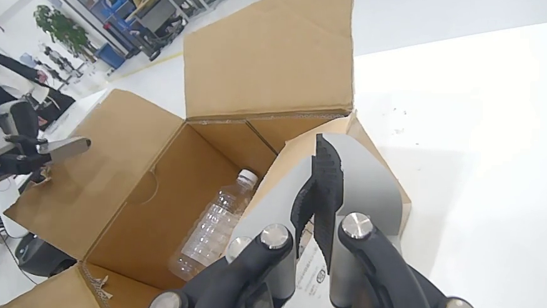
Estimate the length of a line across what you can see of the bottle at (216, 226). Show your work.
True size ≈ 18.3 cm
Edge pixels: (181, 278), (254, 173)
Size in the image = √((254 − 181)² + (278 − 173)²) = 128 px
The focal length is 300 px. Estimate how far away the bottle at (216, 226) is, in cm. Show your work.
Distance = focal length × true size ÷ size in the image = 300 × 18.3 ÷ 128 = 42.9 cm
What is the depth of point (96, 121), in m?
0.421
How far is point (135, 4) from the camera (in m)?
4.543
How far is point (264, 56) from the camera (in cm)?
31.5
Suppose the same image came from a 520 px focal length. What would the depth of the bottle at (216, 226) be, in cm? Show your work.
Distance = focal length × true size ÷ size in the image = 520 × 18.3 ÷ 128 = 74.3 cm
